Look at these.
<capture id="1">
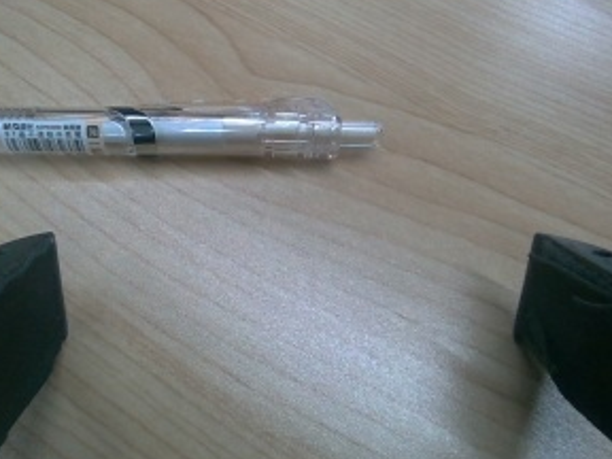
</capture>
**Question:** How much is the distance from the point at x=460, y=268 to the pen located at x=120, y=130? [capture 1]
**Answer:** around 3.3 inches

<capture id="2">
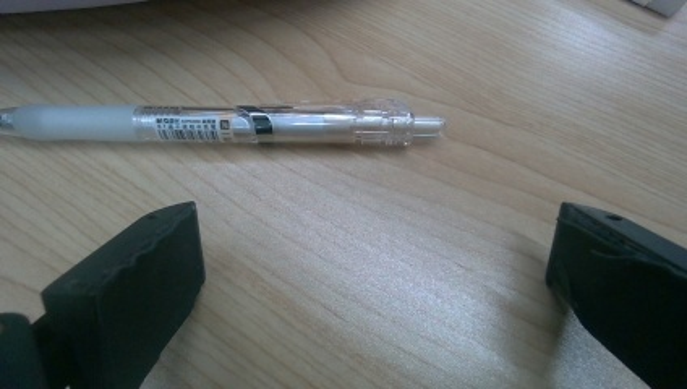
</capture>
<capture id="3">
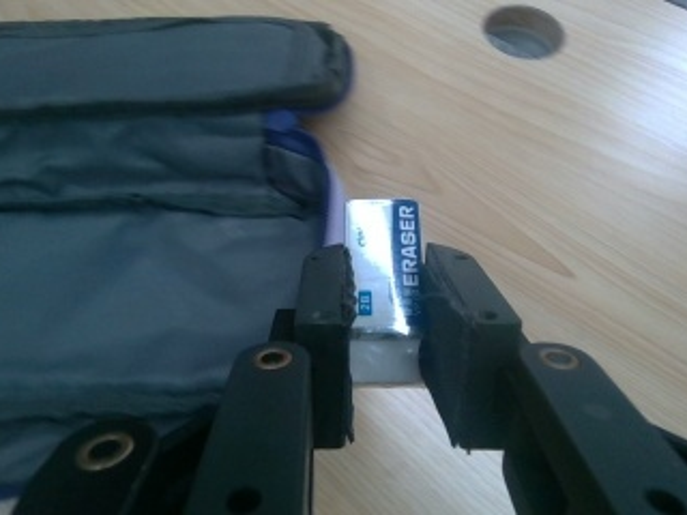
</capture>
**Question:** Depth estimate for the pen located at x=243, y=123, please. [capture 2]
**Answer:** around 4.3 inches

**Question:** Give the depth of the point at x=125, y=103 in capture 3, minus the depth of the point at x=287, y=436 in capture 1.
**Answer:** 4.4 inches

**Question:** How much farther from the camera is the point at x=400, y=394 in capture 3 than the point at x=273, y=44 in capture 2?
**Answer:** 1.9 inches

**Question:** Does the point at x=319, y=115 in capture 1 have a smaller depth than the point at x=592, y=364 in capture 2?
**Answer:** no

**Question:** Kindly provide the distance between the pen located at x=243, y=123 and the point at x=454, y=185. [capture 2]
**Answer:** around 2.7 inches

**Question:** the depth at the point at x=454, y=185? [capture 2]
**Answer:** around 4.3 inches

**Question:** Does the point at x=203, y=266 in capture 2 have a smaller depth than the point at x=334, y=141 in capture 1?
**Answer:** yes

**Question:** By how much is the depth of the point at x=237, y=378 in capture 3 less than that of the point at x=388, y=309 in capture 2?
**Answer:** 1.1 inches

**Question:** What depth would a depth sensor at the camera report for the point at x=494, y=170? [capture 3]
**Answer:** around 9.3 inches

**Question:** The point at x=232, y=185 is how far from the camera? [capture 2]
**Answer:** around 4.3 inches

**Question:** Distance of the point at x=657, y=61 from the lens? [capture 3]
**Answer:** around 10.8 inches

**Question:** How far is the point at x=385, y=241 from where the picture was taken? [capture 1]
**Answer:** around 4.3 inches

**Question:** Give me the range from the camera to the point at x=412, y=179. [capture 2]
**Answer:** around 4.3 inches

